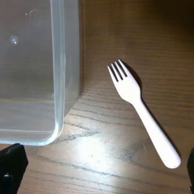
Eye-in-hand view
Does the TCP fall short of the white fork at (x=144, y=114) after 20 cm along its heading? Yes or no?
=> no
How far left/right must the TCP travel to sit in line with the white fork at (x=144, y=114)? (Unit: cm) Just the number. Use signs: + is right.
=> +5.0
